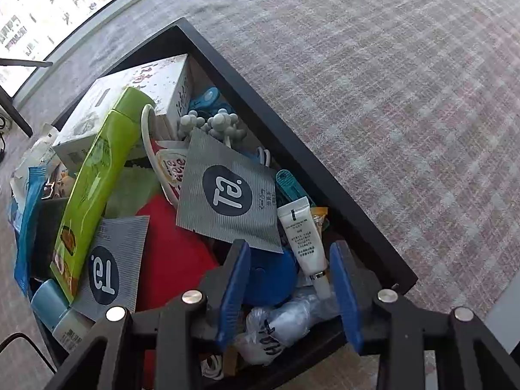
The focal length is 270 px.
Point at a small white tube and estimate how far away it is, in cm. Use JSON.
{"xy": [303, 239], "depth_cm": 16.9}
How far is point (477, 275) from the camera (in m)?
0.18
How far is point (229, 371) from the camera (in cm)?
15.9
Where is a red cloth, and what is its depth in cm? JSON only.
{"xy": [167, 244], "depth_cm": 13.2}
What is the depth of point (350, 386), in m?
0.16
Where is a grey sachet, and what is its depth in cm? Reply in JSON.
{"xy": [228, 192], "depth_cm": 16.5}
